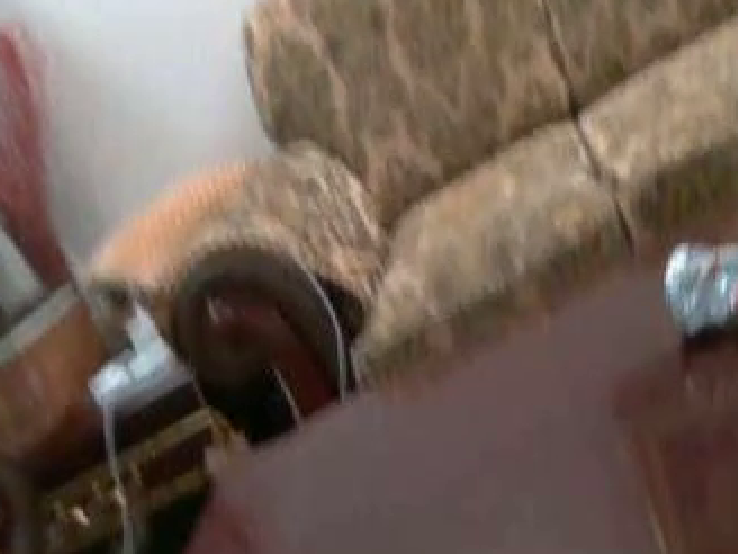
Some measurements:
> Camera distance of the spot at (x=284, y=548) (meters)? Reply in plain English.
From where the picture was taken, the spot at (x=284, y=548) is about 0.768 m away.
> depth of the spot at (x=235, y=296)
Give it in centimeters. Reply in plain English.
The distance between the lens and the spot at (x=235, y=296) is 145.8 cm.
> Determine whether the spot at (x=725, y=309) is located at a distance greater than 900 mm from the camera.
No.
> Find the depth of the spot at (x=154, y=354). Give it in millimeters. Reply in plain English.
The spot at (x=154, y=354) has a depth from the camera of 1672 mm.
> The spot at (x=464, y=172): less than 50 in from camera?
No.
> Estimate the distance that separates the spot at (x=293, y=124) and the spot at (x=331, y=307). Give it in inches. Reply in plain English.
The spot at (x=293, y=124) and the spot at (x=331, y=307) are 24.9 in apart.
